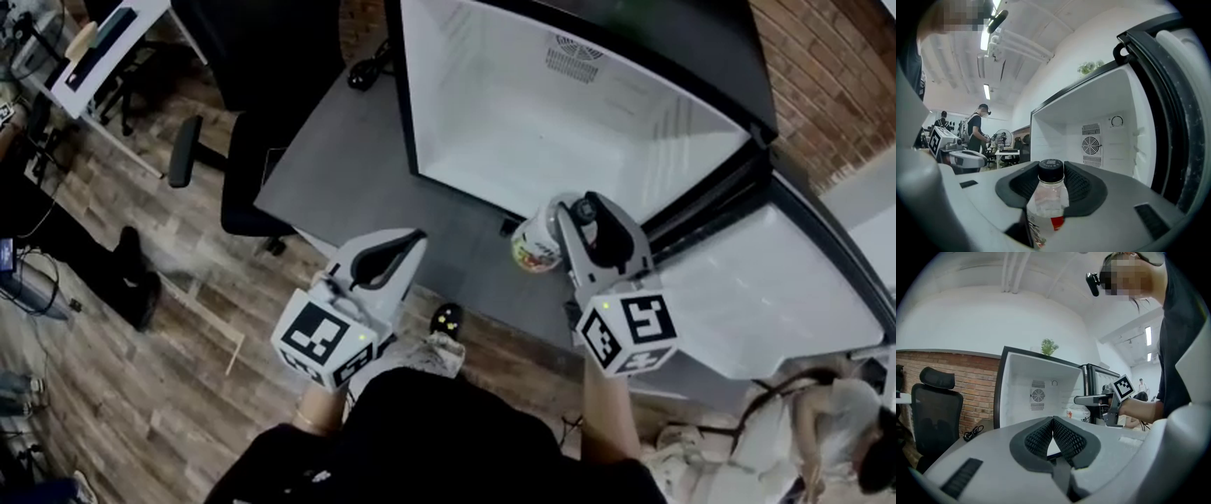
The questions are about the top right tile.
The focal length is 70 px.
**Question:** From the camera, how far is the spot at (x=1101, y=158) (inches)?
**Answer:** I'd estimate 10.7 in.

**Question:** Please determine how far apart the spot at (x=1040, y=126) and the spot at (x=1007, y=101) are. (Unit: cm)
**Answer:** Straight line: 454.7 cm.

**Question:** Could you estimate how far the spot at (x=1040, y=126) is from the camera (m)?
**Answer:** I'd say 0.374 m.

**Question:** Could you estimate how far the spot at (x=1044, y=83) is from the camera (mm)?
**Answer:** I'd estimate 1418 mm.

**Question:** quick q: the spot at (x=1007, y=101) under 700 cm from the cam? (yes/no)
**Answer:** yes

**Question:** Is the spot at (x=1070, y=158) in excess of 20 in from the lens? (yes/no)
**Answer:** no

